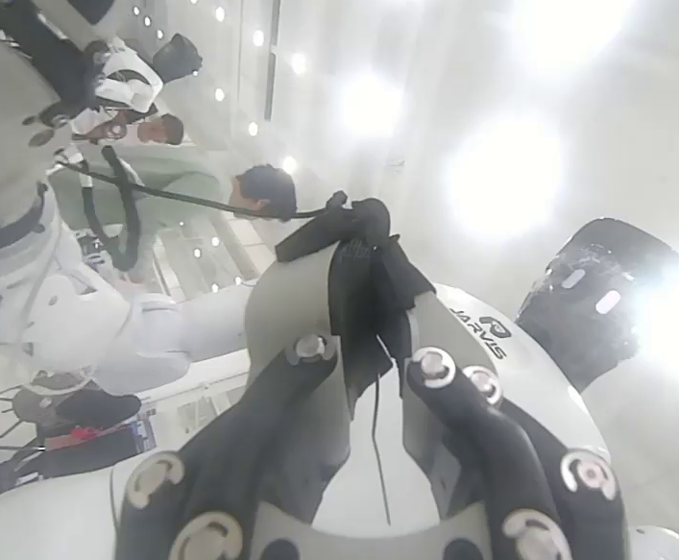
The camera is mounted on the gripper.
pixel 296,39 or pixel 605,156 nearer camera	Pixel 605,156
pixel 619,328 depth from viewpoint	0.51 metres
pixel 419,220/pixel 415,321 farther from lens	Pixel 419,220
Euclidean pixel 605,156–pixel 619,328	3.13 metres
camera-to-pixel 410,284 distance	0.12 metres
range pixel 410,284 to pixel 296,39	6.25 metres
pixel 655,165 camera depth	2.73 metres
